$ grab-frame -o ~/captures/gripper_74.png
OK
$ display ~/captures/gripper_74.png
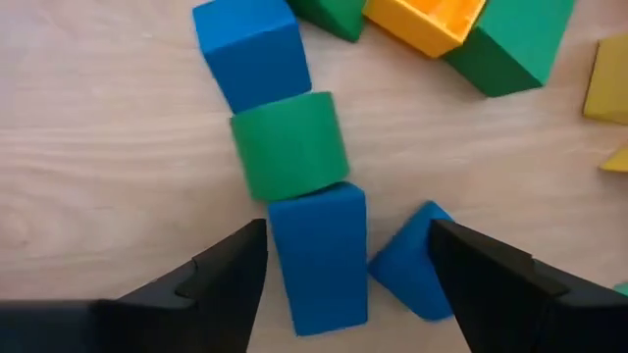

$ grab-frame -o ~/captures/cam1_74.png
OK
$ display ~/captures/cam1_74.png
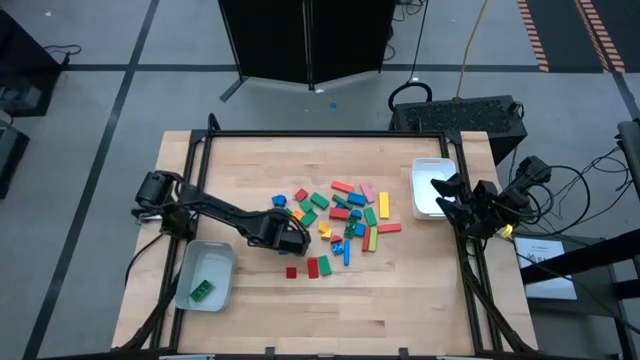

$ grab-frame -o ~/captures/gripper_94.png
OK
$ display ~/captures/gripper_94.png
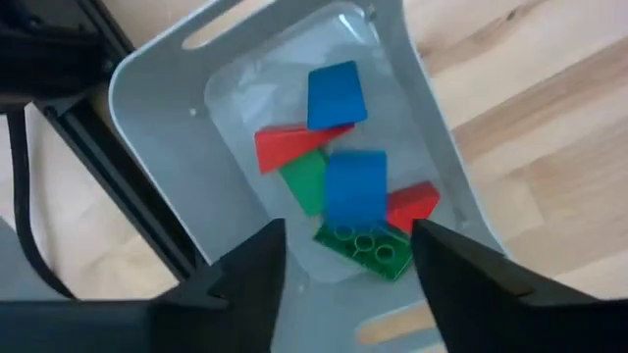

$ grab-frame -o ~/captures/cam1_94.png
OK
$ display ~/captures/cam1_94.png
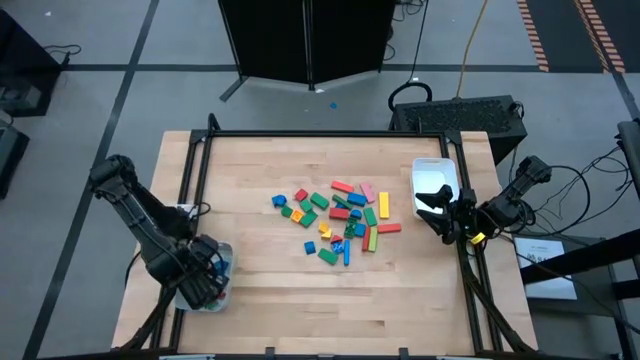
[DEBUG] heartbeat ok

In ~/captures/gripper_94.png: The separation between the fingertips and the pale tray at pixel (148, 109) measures 12.4 centimetres.
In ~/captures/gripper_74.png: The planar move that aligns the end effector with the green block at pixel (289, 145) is 1.8 centimetres left and 3.1 centimetres up.
